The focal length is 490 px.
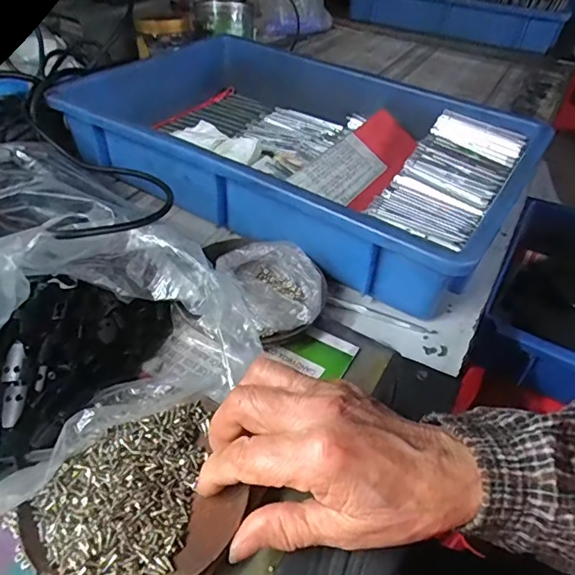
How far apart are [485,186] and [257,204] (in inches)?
8.92

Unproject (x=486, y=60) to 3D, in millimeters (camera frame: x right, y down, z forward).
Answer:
(382, -437, 944)

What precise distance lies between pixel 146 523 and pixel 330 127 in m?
0.508

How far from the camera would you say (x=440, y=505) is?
8.78 inches

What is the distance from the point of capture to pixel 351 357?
1.156 feet

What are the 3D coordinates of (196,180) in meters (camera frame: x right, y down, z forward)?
(-0.081, -0.096, 0.439)

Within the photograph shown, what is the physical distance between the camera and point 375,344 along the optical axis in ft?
1.212

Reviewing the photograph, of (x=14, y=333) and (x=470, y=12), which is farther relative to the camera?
(x=470, y=12)

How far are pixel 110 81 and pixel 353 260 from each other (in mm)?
370

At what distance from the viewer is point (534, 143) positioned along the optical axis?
512 millimetres

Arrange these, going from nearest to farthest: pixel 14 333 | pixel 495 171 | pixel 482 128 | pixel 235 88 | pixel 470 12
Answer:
pixel 14 333, pixel 495 171, pixel 482 128, pixel 235 88, pixel 470 12

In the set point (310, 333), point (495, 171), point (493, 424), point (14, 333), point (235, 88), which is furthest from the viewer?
point (235, 88)

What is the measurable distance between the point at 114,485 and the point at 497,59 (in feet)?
3.319

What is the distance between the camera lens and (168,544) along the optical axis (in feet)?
0.793

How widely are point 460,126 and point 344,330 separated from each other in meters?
0.307

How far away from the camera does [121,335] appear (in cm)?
33.2

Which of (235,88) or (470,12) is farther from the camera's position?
(470,12)

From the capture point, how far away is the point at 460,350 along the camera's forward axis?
1.221ft

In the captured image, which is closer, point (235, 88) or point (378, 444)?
point (378, 444)

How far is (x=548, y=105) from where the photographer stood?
766 mm

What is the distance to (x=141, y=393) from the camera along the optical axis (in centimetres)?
29.9

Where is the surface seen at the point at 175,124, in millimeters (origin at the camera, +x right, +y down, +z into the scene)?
(-137, -199, 601)

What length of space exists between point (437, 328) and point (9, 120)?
452 mm
